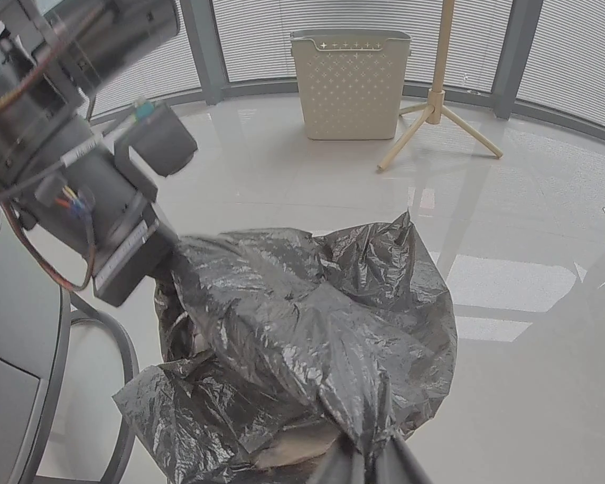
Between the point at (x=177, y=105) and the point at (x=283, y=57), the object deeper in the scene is the point at (x=177, y=105).
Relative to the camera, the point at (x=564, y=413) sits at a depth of 0.274 metres.
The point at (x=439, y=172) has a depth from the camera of 0.772 metres.
